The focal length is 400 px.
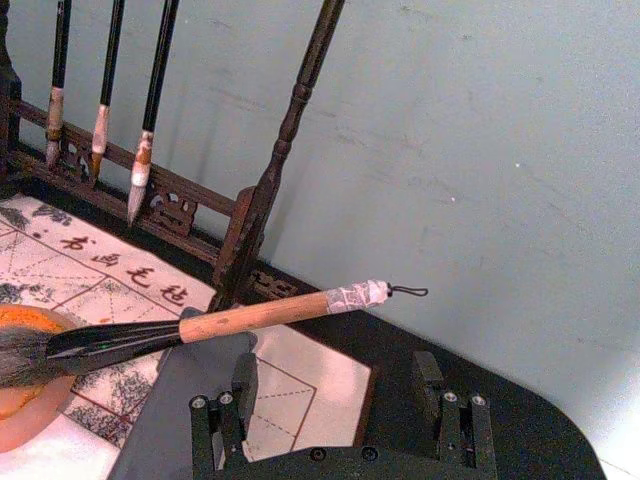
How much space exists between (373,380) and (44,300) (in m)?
0.27

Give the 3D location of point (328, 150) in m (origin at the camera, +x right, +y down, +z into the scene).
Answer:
(0.011, -0.092, 0.402)

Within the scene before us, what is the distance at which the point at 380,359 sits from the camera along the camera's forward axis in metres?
0.39

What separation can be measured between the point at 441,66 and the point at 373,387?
0.941 feet

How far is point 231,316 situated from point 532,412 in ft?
1.12

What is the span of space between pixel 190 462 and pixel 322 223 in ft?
0.96

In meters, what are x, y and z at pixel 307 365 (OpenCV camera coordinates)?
(-0.009, 0.107, 0.336)

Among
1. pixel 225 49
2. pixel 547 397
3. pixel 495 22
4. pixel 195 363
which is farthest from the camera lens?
pixel 547 397

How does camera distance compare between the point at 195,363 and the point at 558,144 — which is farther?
the point at 558,144

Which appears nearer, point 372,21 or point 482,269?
point 372,21

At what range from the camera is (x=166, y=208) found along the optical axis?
32.8 centimetres

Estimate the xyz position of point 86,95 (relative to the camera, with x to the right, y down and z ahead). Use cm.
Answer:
(-27.1, -17.0, 45.8)

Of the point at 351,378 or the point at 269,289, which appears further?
the point at 269,289

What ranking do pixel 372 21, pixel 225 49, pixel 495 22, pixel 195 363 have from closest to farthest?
1. pixel 195 363
2. pixel 495 22
3. pixel 372 21
4. pixel 225 49

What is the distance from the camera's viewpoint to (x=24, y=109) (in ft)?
1.08

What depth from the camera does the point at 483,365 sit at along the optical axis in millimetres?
439

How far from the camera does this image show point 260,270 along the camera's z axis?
45.2cm

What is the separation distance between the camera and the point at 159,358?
28.5 cm

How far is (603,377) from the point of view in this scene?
0.41 meters

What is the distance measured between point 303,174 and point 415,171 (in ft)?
0.38

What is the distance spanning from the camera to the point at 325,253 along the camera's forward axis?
1.456ft

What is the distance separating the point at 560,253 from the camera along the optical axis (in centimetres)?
37.5

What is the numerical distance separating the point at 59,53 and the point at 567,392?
0.57m
